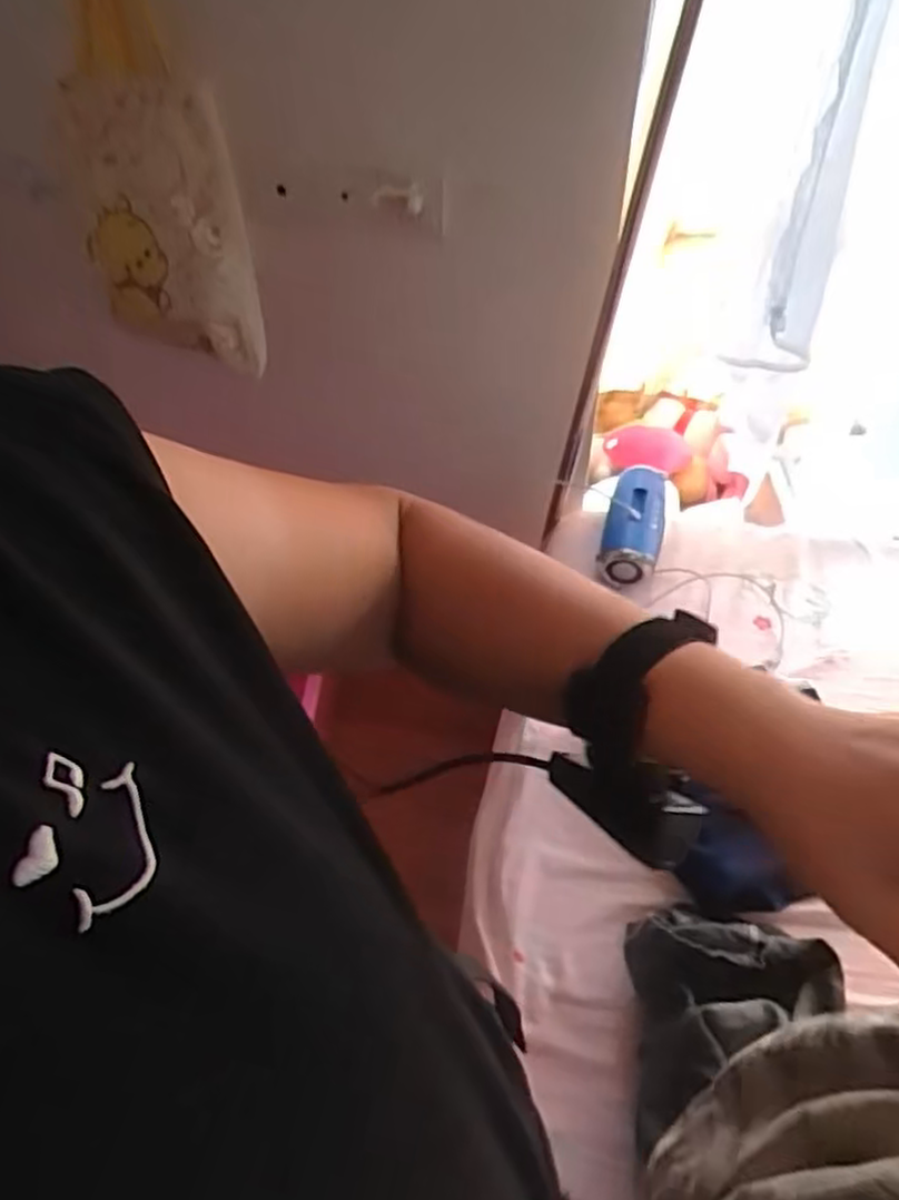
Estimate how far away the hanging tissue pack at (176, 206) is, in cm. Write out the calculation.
Opposite edges: (167, 77), (232, 368)
True size ≈ 37.6 cm
Size in pixels = sqrt((232 - 167)^2 + (368 - 77)^2) = 298 px
Focal length ≈ 810 px
Distance = focal length * true size / size in pixels = 810 * 37.6 / 298 = 102.2 cm
